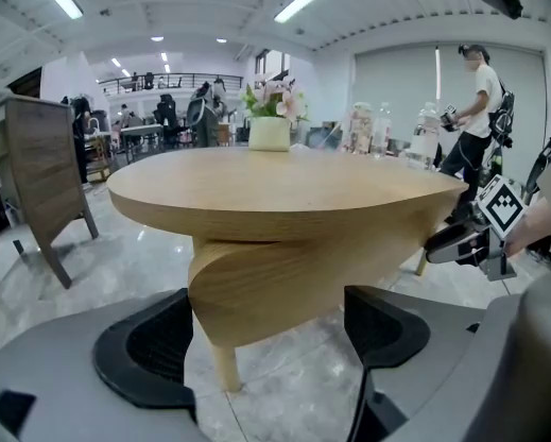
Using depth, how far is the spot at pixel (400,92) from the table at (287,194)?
355.5 cm

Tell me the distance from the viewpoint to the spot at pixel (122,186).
Estimated at 8.7 cm.

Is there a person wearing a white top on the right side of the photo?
Yes, there is.

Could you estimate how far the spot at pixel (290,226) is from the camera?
Roughly 7.2 cm.

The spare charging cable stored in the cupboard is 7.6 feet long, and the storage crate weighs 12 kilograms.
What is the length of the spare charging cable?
7.6 feet

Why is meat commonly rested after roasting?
Resting allows the juices to redistribute, so that the meat stays moist when it is carved.

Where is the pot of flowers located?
The pot of flowers is on top of the pale wooden table.

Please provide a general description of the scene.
The photo shows a spacious indoor area with a pale, glossy floor and bright ceiling lights. A wooden table with a rounded top stands in the centre, with the dark-tipped jaws of a gripper in the foreground. A person stands to the right, and various furnishings fill the background.

